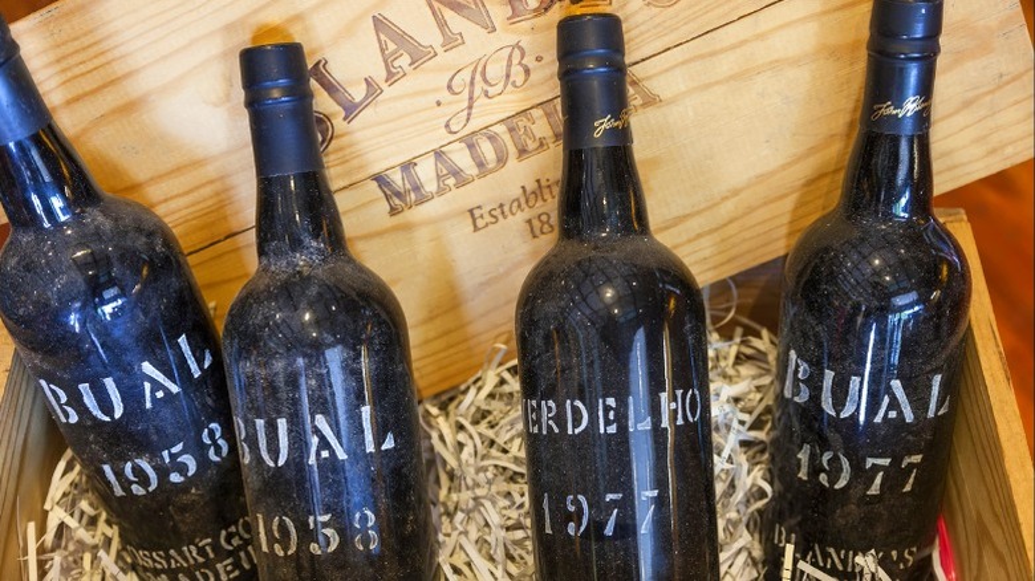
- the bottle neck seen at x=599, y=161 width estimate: 3.0 centimeters
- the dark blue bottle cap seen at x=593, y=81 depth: 58.4 centimeters
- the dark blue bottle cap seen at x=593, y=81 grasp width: 2.7 centimeters
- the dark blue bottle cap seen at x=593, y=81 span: 5.6 centimeters
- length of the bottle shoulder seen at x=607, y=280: 7.3 centimeters
